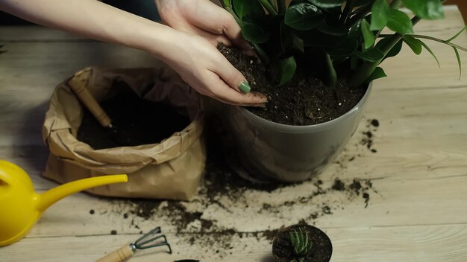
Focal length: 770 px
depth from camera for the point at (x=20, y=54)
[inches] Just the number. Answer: 59.7
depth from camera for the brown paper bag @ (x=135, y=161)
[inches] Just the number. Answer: 48.9
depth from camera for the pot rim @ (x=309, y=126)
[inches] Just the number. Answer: 46.2
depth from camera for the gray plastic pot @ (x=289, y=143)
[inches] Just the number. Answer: 47.7
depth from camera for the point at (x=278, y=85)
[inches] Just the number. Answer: 47.4
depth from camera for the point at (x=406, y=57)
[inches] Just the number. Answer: 58.9
